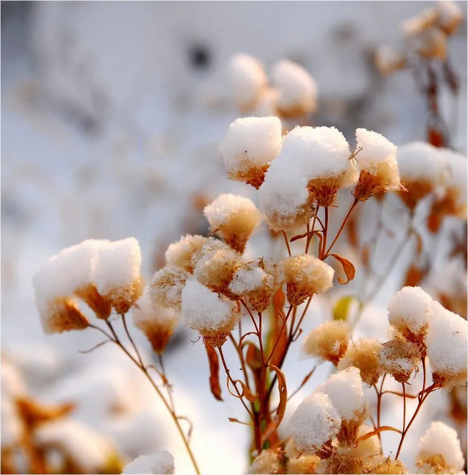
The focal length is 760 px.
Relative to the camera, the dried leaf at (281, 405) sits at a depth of 19.0 centimeters.
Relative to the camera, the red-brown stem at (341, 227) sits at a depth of 18.1 centimeters.
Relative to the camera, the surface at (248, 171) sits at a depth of 18.6 centimeters.
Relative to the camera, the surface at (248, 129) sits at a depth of 18.6 centimeters.
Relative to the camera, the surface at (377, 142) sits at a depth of 18.2 centimeters.
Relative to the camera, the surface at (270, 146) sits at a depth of 18.3 centimeters.
